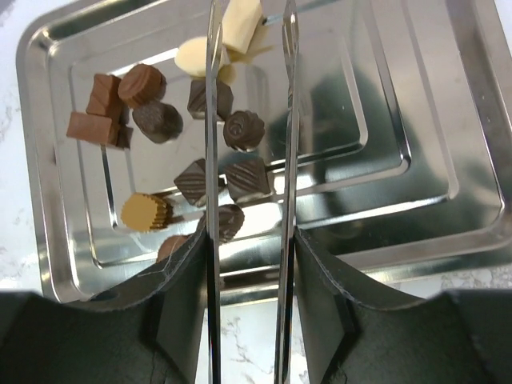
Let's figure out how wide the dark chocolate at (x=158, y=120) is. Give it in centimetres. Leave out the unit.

3.0

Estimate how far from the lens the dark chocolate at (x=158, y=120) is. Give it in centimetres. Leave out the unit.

22.3

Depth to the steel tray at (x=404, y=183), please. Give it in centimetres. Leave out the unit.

19.8

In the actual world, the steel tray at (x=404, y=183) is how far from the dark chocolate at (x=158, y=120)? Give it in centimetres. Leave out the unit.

17.2

